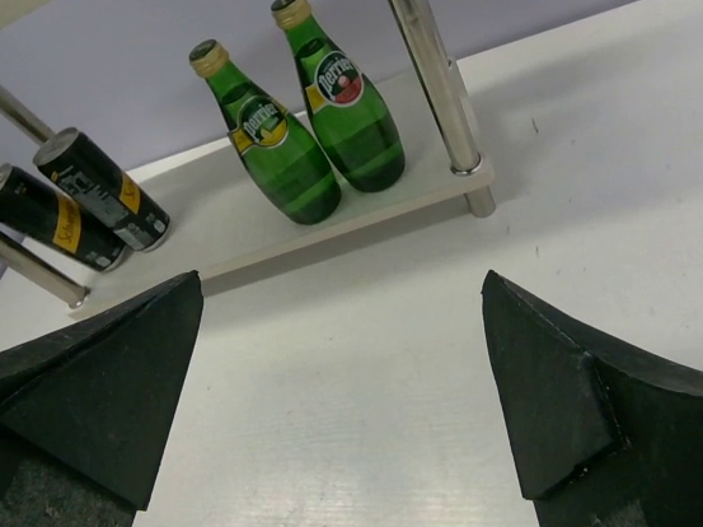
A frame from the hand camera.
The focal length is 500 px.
| depth to the green bottle seen at column 351, row 120 | 413 mm |
| gripper lateral delta to the can seen at column 71, row 161 | 274 mm to the left |
| the can seen at column 71, row 161 forward separation from the fingertips along the approach axis | 271 mm |
